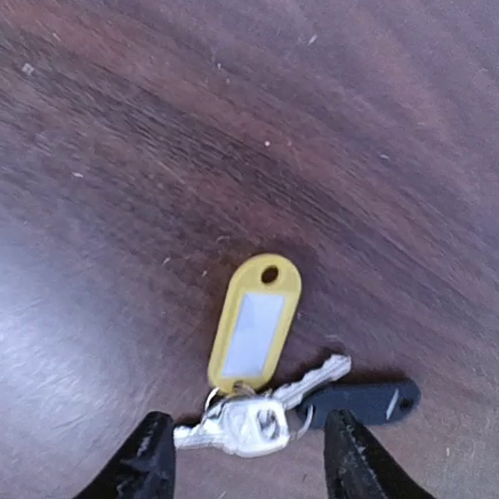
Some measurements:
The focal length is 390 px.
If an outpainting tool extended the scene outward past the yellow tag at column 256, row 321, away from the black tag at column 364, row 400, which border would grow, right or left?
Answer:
left
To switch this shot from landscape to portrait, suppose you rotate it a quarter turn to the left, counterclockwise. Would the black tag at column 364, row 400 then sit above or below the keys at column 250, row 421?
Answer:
above
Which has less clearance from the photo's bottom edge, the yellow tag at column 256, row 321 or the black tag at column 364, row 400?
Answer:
the black tag
